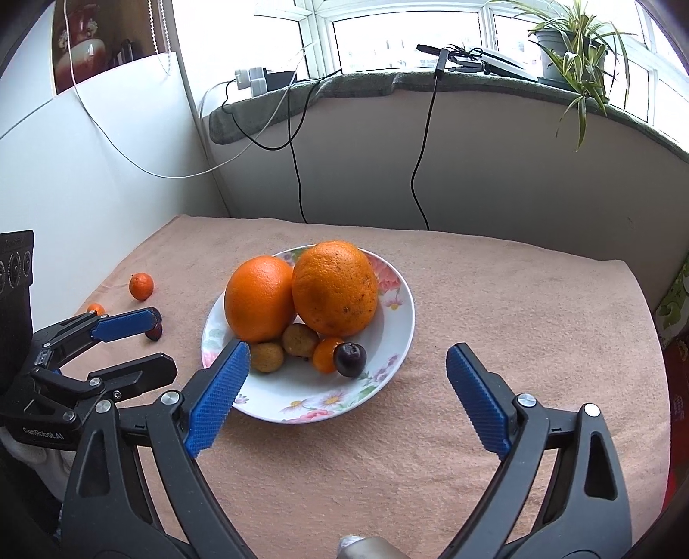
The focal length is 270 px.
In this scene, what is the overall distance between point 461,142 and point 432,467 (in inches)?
15.68

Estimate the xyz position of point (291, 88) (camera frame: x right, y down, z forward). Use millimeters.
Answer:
(-96, -325, 381)

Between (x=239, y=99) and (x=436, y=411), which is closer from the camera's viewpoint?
(x=436, y=411)

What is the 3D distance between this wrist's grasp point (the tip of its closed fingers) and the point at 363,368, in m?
0.051

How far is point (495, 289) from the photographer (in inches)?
9.06

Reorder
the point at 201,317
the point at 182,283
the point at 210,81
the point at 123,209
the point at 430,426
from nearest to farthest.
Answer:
the point at 430,426 → the point at 201,317 → the point at 182,283 → the point at 123,209 → the point at 210,81

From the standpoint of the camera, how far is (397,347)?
17.6 cm

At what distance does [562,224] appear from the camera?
336 millimetres

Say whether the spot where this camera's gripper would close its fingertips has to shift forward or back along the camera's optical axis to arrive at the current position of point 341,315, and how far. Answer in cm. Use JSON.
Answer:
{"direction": "forward", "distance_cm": 5.4}

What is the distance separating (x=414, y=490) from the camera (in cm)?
11.8

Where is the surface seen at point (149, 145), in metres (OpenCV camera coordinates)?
(-0.413, -0.266, 0.398)

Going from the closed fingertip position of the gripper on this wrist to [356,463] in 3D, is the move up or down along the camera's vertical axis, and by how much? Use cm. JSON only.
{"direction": "down", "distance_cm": 8.8}

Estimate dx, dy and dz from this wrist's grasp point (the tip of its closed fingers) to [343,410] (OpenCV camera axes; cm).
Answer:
(-0.2, 4.6, 1.5)

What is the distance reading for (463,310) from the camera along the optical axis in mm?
221

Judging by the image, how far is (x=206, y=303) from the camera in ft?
0.922

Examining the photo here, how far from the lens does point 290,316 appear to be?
0.679ft

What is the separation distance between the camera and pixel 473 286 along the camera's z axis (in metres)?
0.239

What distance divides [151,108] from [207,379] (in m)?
0.602

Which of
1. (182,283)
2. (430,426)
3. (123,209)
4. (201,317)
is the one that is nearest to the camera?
(430,426)

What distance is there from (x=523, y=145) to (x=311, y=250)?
0.352 metres

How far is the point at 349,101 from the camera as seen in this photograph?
35.9 cm

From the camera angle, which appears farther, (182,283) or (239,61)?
(239,61)

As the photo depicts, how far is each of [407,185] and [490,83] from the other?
0.221 m

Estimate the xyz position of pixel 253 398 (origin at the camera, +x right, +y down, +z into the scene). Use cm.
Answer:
(-6.4, 8.9, 16.3)

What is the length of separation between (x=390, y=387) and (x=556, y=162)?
0.398 metres

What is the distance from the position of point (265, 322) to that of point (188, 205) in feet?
1.659

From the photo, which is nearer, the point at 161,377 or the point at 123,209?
the point at 161,377
